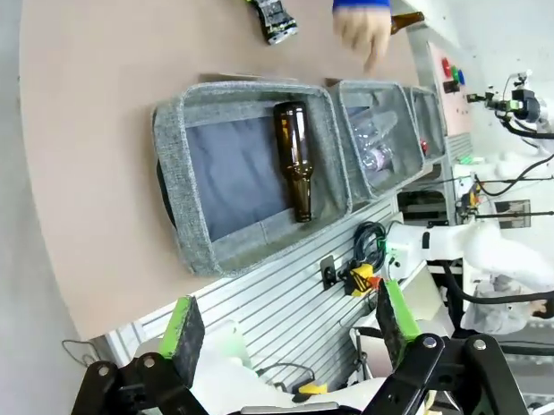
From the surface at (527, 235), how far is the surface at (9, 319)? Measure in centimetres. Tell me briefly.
Around 390.6 cm, point to point.
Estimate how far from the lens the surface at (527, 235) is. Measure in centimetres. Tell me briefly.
Looks like 258.3 cm.
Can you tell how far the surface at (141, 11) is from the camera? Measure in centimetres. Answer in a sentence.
I'd say 35.2 cm.
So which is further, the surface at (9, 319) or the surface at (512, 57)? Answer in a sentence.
My answer is the surface at (512, 57).
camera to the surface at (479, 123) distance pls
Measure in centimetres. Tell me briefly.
Around 259.7 cm.
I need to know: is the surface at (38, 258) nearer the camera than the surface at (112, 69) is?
no
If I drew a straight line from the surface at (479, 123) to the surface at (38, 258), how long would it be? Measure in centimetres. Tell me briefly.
Somewhere around 337.9 cm.
